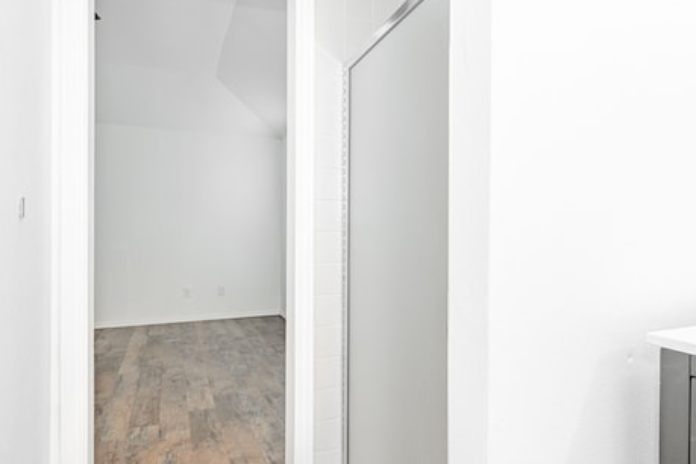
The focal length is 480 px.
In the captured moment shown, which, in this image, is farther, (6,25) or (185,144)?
(185,144)

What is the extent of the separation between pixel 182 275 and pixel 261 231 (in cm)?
103

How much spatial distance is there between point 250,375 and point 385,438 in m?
2.35

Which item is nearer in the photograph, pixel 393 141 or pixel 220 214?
pixel 393 141

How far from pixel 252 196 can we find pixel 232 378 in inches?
108

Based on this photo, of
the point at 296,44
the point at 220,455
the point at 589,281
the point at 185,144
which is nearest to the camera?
the point at 589,281

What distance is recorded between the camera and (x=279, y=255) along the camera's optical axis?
19.4ft

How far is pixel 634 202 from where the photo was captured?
0.90 meters

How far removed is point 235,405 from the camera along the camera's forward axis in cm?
301

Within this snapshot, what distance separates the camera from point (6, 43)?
96 centimetres

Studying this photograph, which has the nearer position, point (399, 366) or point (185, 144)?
point (399, 366)

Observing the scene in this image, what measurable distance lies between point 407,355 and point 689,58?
96cm

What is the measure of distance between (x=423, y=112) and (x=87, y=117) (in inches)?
38.8

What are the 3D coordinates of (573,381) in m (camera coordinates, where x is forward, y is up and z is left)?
(0.85, -0.27, -0.41)

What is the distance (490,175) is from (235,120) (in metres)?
5.00

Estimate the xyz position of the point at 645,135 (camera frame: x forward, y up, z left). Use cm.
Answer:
(90, 19, -58)

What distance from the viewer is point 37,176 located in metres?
1.24

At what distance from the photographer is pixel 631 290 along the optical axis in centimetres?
89

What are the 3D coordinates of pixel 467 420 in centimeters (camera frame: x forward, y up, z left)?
(84, -34, -21)

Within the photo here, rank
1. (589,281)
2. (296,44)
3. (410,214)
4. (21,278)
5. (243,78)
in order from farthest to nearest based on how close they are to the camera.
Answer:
(243,78), (296,44), (410,214), (21,278), (589,281)

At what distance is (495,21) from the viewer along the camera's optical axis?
77 centimetres

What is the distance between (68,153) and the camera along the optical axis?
1.41m

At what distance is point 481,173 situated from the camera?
797mm
